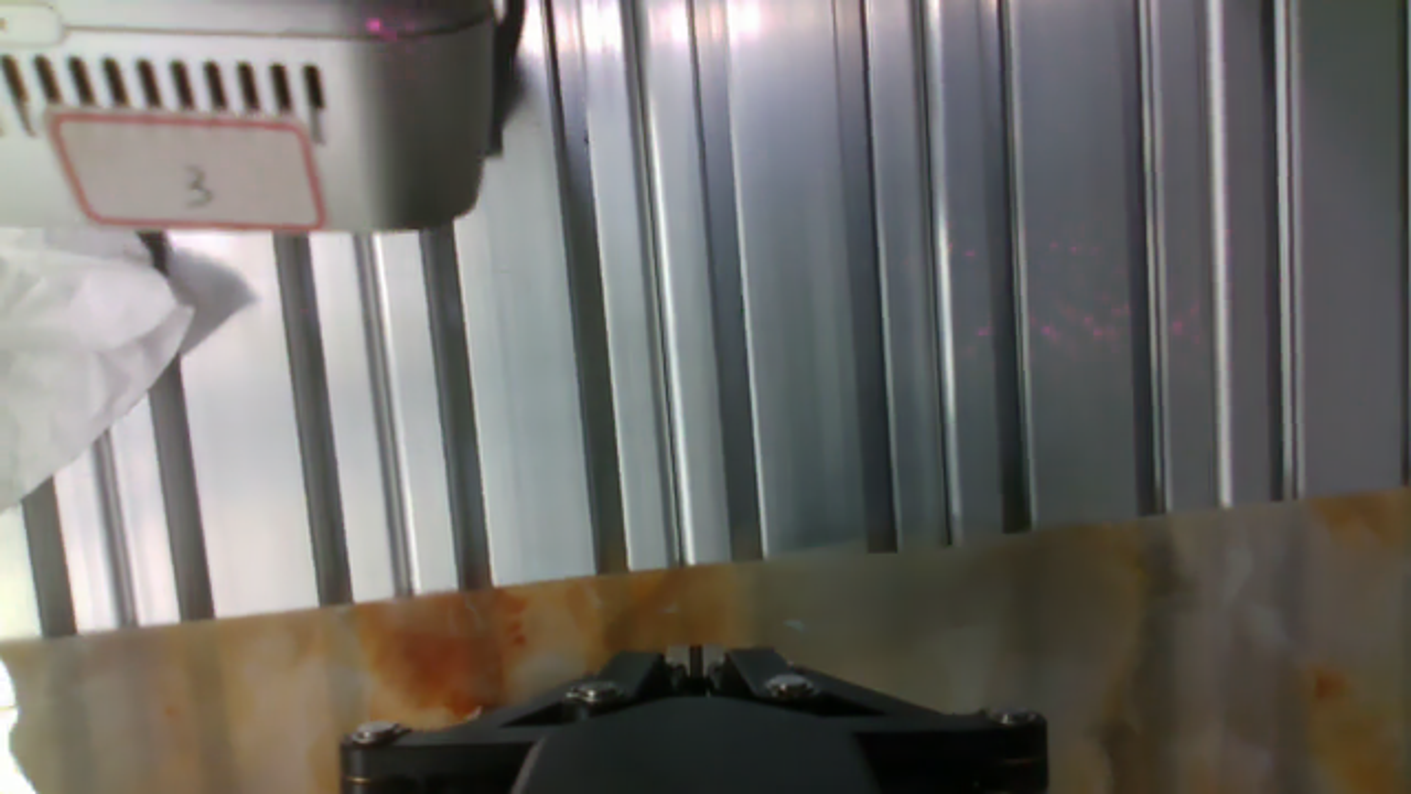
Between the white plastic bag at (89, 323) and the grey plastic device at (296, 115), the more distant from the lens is the white plastic bag.
